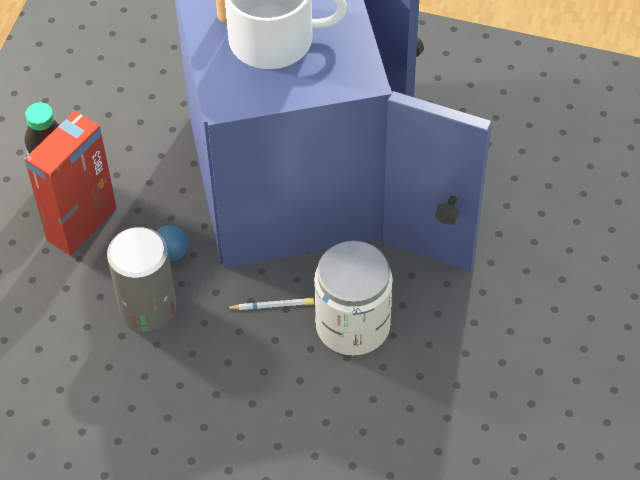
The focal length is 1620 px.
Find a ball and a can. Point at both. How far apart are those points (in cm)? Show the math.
Ball: at (174, 241), depth ≈ 188.2 cm
Can: at (142, 278), depth ≈ 176.4 cm
Difference across the image ≈ 4.7 cm
Depth difference = 188.2 - 176.4 = 11.8 cm
Distance = sqrt(difference across the image^2 + depth difference^2) = sqrt(4.7^2 + 11.8^2) = 12.7 cm
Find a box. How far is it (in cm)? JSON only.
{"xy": [71, 182], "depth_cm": 183.3}
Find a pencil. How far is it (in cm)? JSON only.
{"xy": [273, 304], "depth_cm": 187.0}
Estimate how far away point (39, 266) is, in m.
1.91
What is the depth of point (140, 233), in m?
1.79
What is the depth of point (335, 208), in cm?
185.3
